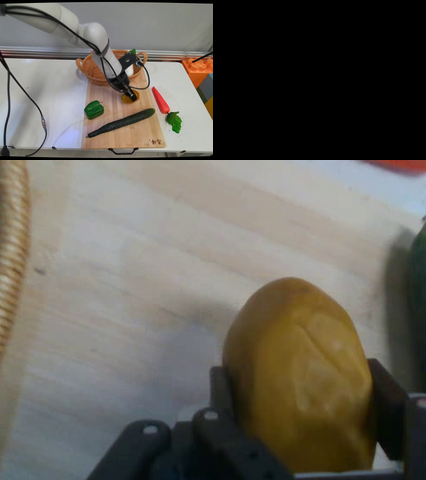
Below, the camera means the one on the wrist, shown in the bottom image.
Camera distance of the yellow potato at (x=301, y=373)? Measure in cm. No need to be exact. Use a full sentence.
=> The range from the camera to the yellow potato at (x=301, y=373) is 16 centimeters.
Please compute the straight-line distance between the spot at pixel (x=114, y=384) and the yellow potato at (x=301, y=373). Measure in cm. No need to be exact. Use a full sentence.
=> The vector from the spot at pixel (x=114, y=384) to the yellow potato at (x=301, y=373) has a length of 12 centimeters.
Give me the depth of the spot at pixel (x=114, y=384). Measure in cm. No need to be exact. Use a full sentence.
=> The spot at pixel (x=114, y=384) is at a depth of 25 centimeters.
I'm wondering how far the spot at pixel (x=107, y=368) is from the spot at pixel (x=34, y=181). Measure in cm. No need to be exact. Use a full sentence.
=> The distance separating the spot at pixel (x=34, y=181) and the spot at pixel (x=107, y=368) is roughly 10 centimeters.
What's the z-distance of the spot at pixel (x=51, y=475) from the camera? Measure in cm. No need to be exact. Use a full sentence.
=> Along the camera's viewing axis, the spot at pixel (x=51, y=475) is 24 centimeters out.
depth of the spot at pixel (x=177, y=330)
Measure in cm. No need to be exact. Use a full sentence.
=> Along the camera's viewing axis, the spot at pixel (x=177, y=330) is 26 centimeters out.
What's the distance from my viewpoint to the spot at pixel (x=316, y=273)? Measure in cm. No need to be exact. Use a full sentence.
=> The camera is separated from the spot at pixel (x=316, y=273) by 28 centimeters.
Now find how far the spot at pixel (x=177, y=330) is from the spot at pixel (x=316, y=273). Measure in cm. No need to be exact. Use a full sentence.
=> The Euclidean distance from the spot at pixel (x=316, y=273) to the spot at pixel (x=177, y=330) measures 8 centimeters.
